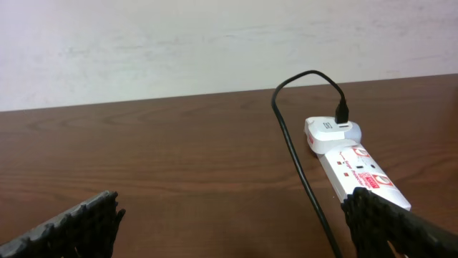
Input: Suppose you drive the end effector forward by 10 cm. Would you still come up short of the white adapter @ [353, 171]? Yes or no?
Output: yes
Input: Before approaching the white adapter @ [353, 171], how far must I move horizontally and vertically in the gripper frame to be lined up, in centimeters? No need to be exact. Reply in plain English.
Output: Go 16 cm to the right and 10 cm down.
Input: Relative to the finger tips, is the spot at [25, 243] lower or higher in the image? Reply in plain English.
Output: In the image, the spot at [25, 243] appears lower than the finger tips.
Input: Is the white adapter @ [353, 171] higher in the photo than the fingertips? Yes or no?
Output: Yes.
